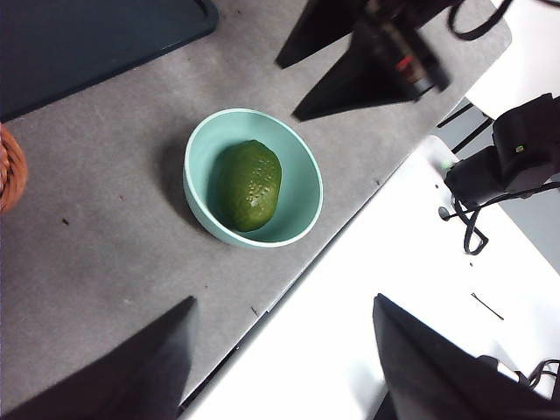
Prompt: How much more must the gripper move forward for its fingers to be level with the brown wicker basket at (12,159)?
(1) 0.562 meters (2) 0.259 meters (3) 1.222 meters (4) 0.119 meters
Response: 4

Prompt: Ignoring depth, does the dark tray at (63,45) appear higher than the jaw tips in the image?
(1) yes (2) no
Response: 1

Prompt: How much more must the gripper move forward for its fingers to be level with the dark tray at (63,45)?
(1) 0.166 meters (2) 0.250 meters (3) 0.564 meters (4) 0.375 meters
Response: 2

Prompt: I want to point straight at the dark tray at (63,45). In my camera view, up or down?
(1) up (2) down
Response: 1

